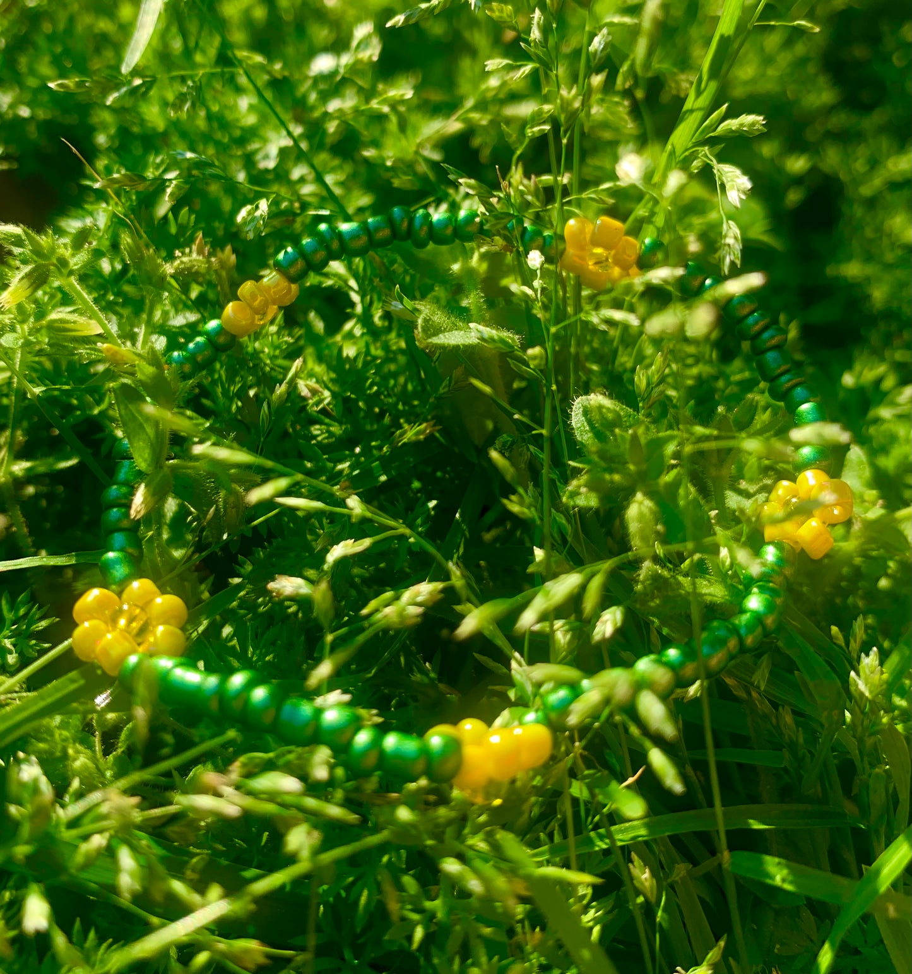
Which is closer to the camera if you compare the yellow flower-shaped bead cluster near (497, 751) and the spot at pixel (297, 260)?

the yellow flower-shaped bead cluster near (497, 751)

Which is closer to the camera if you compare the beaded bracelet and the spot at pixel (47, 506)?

the beaded bracelet

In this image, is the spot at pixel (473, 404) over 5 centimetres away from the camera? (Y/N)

Y

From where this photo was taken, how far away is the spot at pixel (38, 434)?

14.0 centimetres

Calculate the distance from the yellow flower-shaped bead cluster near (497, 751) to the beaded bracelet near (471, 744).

0.3 centimetres

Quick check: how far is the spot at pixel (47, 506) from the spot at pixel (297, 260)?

3.7 centimetres

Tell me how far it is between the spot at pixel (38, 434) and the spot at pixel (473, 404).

4.6 centimetres

